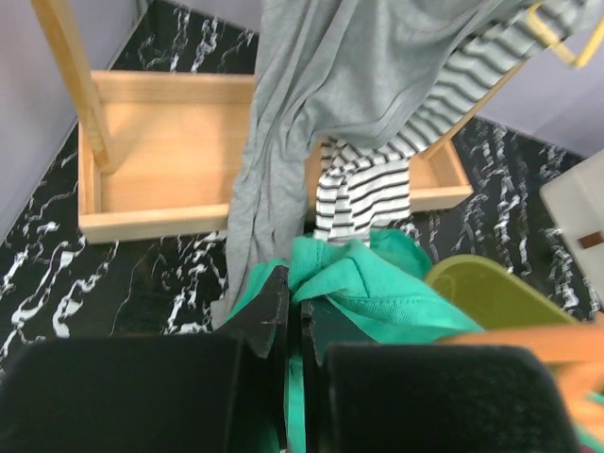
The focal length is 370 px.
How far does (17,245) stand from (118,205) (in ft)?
0.40

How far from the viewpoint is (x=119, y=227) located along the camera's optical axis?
0.44 meters

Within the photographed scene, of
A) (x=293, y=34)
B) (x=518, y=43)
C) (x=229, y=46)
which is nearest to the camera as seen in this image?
(x=518, y=43)

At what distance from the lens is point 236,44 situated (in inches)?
26.26

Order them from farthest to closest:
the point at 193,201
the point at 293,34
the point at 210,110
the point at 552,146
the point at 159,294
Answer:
1. the point at 552,146
2. the point at 210,110
3. the point at 193,201
4. the point at 159,294
5. the point at 293,34

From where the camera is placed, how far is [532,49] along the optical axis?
33.0 centimetres

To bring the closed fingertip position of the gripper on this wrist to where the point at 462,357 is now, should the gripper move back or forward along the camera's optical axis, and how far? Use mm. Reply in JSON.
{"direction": "back", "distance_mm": 116}

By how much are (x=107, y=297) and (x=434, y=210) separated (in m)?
0.51

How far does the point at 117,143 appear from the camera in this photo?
20.46 inches

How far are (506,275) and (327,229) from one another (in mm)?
218

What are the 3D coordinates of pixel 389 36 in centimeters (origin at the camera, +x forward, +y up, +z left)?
(33.3, 17.7, -7.8)

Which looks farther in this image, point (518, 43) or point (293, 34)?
point (293, 34)

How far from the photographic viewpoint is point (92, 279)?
0.44 m

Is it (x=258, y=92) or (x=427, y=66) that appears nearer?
(x=427, y=66)

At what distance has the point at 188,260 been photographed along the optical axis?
1.589ft

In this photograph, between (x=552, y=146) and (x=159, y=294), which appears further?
(x=552, y=146)

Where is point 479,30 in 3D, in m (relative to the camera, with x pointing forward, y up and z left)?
(0.328, 0.180, -0.159)

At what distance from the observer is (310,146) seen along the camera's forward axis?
462mm

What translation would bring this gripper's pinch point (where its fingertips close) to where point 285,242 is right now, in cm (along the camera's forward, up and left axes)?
(33.7, 0.3, 2.2)

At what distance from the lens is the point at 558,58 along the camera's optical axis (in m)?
0.64

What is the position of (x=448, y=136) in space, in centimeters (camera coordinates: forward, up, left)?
(60.5, 15.5, -24.0)

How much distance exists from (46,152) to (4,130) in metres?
0.08

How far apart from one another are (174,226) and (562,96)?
750mm

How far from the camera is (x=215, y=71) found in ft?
2.06

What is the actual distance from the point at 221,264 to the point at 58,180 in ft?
0.79

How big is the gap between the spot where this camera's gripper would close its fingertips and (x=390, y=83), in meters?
0.28

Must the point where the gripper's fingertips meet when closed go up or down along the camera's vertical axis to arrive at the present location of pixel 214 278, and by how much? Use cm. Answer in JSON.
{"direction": "down", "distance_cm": 4.5}
